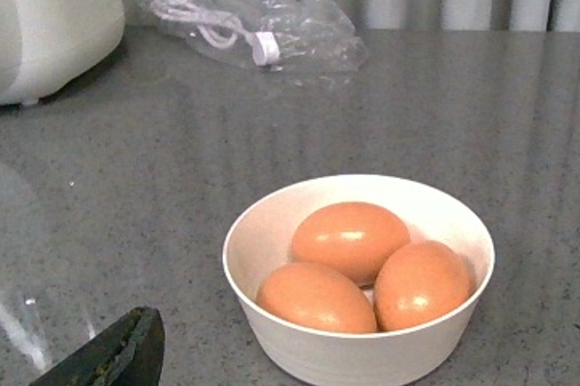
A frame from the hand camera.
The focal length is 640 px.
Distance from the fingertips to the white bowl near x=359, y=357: 150 millimeters.
